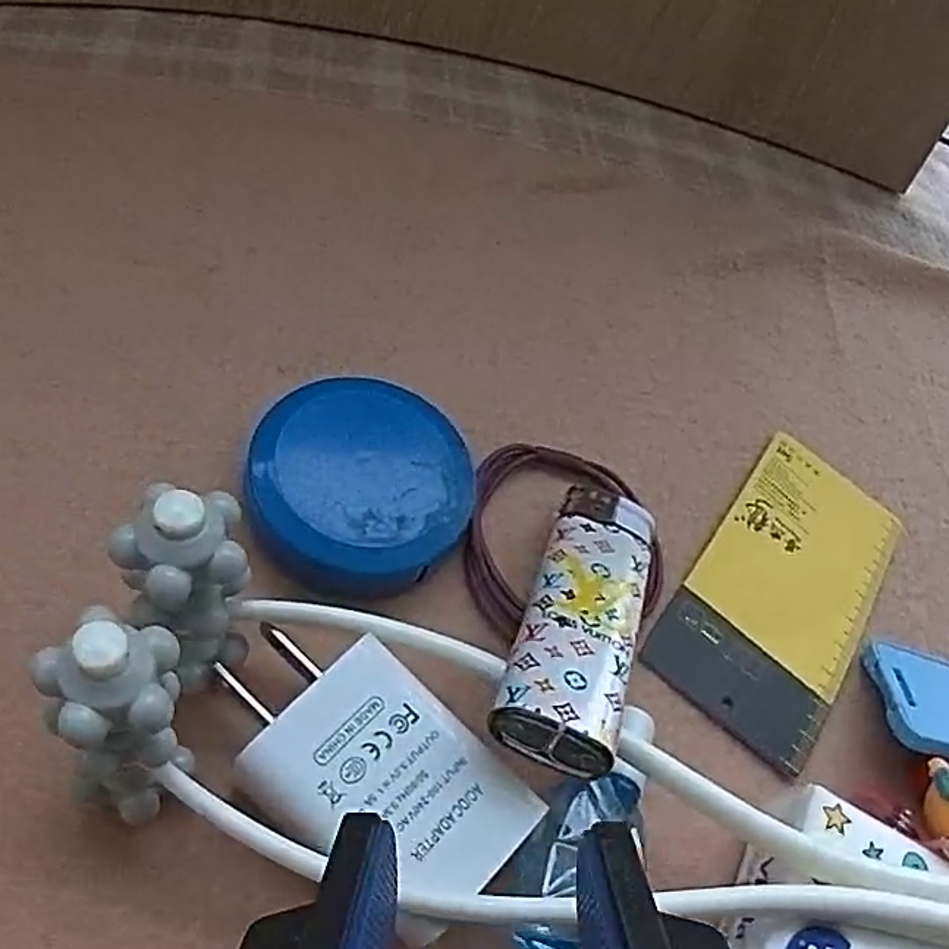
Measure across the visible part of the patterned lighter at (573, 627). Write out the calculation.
Physical size: about 2.2 cm
Edge pixels: (525, 611), (633, 647)
Size in pixels = sqrt((633 - 525)^2 + (647 - 611)^2) = 114 px
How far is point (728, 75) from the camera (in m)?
0.30
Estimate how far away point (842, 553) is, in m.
0.24
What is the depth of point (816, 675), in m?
0.22
